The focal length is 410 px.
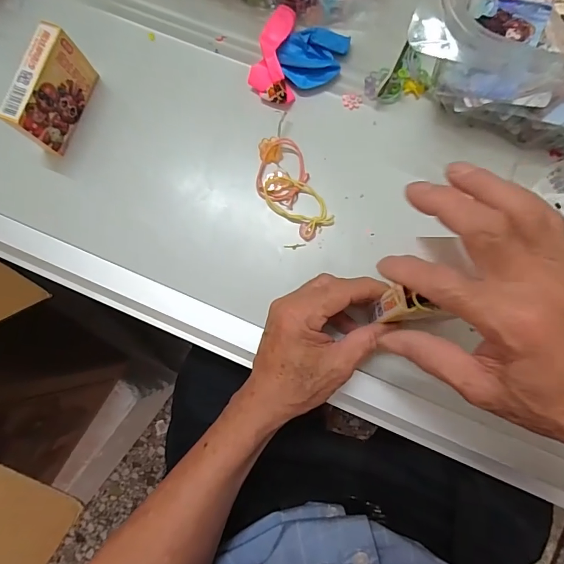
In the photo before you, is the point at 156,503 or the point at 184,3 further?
the point at 184,3

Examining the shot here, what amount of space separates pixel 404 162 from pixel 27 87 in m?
0.33

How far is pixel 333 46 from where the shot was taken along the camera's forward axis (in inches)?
15.25

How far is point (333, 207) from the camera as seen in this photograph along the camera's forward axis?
1.245ft

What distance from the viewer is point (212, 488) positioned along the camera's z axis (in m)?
0.29

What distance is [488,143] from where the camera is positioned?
14.93 inches

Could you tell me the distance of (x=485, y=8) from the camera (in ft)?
1.13

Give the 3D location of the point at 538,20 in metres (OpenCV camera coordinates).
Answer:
(0.208, -0.212, 0.331)

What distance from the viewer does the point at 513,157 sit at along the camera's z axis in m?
0.38

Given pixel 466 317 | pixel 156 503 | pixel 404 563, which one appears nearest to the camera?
pixel 466 317

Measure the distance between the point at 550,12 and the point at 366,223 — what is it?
0.720 feet

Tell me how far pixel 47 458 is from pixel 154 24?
0.63 metres

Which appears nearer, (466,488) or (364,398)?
(364,398)

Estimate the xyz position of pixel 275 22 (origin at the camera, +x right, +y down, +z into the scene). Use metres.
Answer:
(-0.006, -0.248, 0.391)

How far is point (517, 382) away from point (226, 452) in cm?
20.1

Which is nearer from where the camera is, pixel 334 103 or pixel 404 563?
pixel 404 563

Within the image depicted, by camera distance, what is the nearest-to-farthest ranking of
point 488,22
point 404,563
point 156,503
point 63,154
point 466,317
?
point 466,317
point 404,563
point 156,503
point 488,22
point 63,154

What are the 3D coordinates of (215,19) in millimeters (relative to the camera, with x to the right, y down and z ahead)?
(-67, -268, 416)

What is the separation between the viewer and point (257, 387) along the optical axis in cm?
31.0

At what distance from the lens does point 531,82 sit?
32.6 cm

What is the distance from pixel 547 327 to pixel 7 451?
0.61 metres

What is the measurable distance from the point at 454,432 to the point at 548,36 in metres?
0.34

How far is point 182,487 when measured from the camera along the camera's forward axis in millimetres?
298
